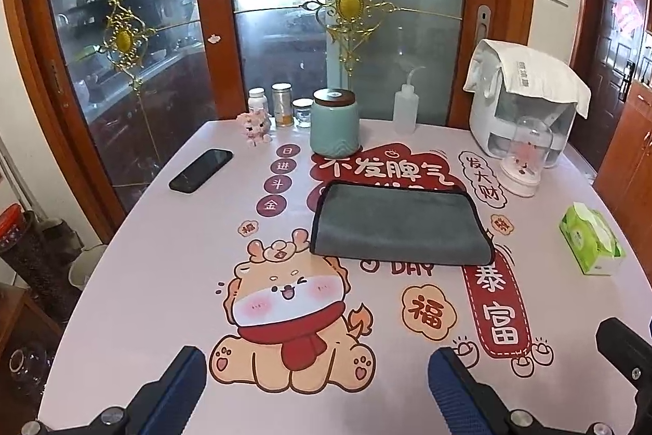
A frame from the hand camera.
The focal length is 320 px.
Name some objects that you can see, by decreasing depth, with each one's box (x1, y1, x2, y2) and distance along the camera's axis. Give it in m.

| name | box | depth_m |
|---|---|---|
| small glass jar | [292, 98, 313, 128] | 0.754 |
| pink plush toy | [237, 109, 271, 146] | 0.704 |
| black smartphone | [169, 149, 233, 193] | 0.672 |
| teal canister | [310, 88, 360, 159] | 0.622 |
| gray folded cloth | [310, 181, 494, 266] | 0.522 |
| white countertop appliance | [464, 39, 590, 167] | 0.508 |
| white towel | [464, 39, 591, 118] | 0.494 |

